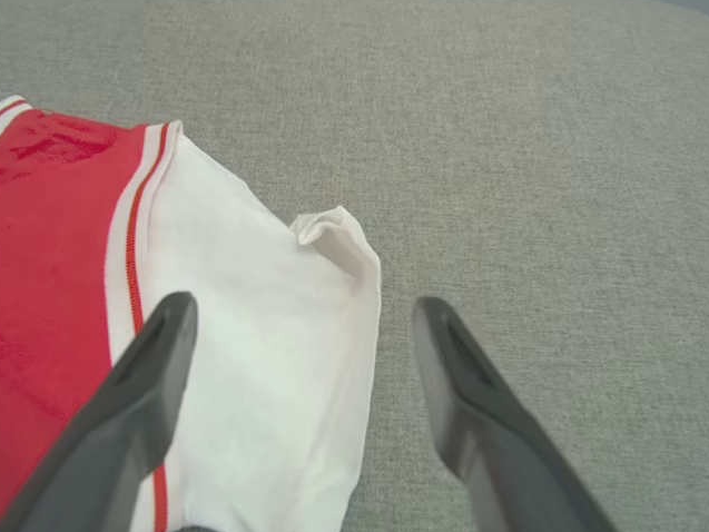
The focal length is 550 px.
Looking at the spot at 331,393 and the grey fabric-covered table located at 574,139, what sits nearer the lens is the spot at 331,393.
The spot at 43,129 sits 22.0 centimeters from the camera.
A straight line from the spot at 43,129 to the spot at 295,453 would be 17.2 centimeters long.
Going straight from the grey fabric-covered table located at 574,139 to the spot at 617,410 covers 13.6 centimeters.
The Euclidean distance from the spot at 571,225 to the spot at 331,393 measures 13.2 centimeters.
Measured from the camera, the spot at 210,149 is 23.8 centimeters away.
